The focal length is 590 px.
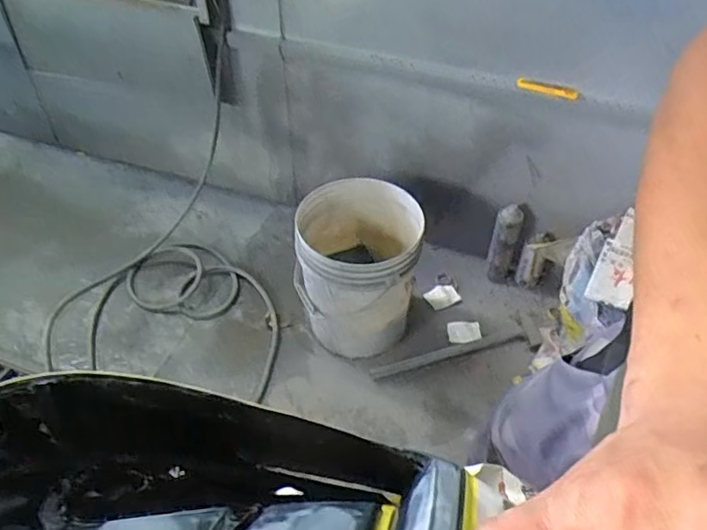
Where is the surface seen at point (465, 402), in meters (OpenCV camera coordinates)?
(0.269, 0.330, 1.419)

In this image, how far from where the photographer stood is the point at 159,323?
58.15 inches

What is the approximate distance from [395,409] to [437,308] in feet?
1.170

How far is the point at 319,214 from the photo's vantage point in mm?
1418

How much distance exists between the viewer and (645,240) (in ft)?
1.037

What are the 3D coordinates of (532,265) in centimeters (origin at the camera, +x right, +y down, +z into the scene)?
(49.3, 0.1, 162.5)

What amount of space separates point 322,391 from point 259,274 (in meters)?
0.410

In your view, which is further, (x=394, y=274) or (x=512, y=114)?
(x=512, y=114)

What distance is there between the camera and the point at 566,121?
1.394 m

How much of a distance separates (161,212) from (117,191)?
160mm

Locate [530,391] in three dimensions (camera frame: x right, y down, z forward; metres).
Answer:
(0.191, 0.138, 0.640)

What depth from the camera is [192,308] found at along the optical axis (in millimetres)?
1533

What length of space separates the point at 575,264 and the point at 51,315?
49.13 inches

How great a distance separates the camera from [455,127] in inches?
58.06

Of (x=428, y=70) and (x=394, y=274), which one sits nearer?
(x=394, y=274)

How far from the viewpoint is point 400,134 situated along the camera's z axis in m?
1.528

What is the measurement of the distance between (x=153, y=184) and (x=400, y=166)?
73.7 cm

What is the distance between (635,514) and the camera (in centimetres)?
18.9

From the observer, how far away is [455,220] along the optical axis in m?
1.636

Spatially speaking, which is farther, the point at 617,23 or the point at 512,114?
the point at 512,114

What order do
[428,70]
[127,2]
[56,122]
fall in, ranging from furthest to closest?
[56,122] > [428,70] > [127,2]

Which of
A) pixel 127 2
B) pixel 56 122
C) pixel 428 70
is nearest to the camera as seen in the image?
pixel 127 2

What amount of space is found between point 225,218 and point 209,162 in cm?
17.5
